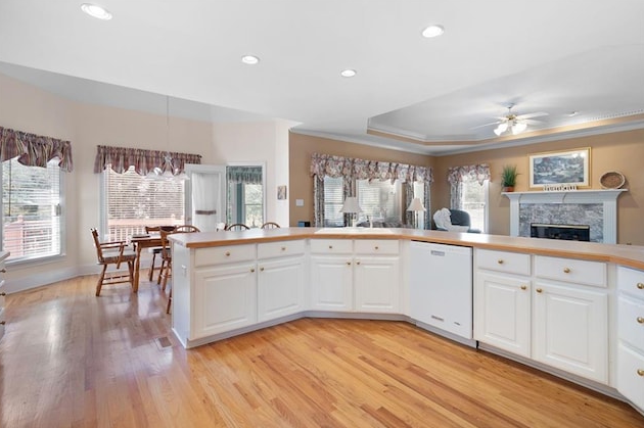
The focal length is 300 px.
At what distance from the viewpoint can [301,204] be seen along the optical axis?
17.8 ft

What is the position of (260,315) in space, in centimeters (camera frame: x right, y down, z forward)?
(-58, 95, 283)

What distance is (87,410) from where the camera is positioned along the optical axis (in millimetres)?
1770

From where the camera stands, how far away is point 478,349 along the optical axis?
251 cm

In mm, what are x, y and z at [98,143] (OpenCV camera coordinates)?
(-3910, -1235, 5238)

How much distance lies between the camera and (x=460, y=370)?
2201 mm

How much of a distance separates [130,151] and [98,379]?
4.46 metres

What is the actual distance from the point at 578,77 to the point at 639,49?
721 millimetres

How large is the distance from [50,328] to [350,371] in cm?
298

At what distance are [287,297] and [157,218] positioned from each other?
13.2 feet

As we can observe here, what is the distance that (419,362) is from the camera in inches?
91.2

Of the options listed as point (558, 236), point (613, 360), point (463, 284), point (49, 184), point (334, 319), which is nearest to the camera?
point (613, 360)

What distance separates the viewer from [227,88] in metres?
3.24

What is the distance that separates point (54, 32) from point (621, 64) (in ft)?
17.6

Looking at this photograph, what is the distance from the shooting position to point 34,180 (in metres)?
4.51

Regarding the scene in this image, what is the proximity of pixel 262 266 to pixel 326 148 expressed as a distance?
135 inches

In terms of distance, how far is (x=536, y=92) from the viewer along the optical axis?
4.16m

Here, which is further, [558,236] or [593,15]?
[558,236]

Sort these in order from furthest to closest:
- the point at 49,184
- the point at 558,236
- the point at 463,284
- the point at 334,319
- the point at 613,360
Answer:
1. the point at 558,236
2. the point at 49,184
3. the point at 334,319
4. the point at 463,284
5. the point at 613,360

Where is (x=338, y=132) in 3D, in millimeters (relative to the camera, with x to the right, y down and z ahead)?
(310, -1504, 5513)

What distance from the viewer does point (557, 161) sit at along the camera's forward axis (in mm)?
6019

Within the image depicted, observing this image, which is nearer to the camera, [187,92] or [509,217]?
[187,92]

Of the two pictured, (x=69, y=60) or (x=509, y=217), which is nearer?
(x=69, y=60)
